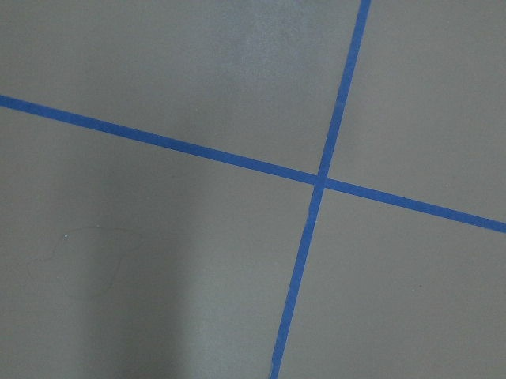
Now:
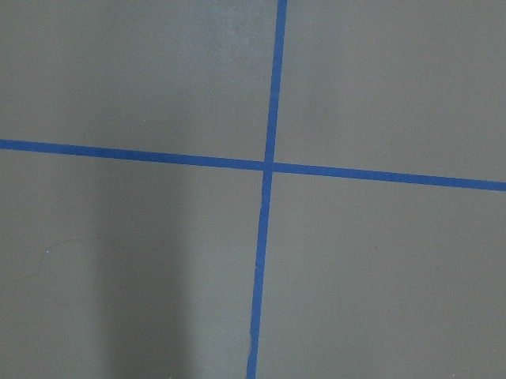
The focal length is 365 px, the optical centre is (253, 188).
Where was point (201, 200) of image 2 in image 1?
[242, 206]
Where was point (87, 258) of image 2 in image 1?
[107, 250]
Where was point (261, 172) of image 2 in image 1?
[311, 186]
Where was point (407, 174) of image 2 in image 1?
[466, 214]
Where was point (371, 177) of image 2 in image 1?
[427, 210]
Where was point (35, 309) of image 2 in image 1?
[41, 297]
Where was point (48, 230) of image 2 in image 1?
[70, 212]
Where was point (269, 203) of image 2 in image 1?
[314, 221]
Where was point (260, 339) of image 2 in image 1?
[281, 368]
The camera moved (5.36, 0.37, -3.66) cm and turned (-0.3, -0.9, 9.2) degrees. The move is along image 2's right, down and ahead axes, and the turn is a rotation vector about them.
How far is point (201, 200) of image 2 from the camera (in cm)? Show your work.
In image 1: (242, 206)
Lens distortion: small
Corrected for the turn = (242, 206) rotated by (0.3, 0.9, -9.2) degrees = (251, 205)
Parallax in x = 251 - 201 = 50 px
Pixels from centre = 251 - 253 = -2 px
Depth = (focal length × move right - pixels from centre × move ahead) / parallax = (365 × 5.36 - (-2) × (-3.66)) / 50 = (1956.4 - 7.32) / 50 = 1949.08 / 50 = 39.0 cm
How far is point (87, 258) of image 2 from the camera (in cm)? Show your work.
In image 1: (107, 250)
Lens distortion: small
Corrected for the turn = (107, 250) rotated by (0.3, 0.9, -9.2) degrees = (125, 270)
Parallax in x = 125 - 87 = 38 px
Pixels from centre = 125 - 253 = -128 px
Depth = (focal length × move right - pixels from centre × move ahead) / parallax = (365 × 5.36 - (-128) × (-3.66)) / 38 = (1956.4 - 468.48) / 38 = 1487.92 / 38 = 39.2 cm
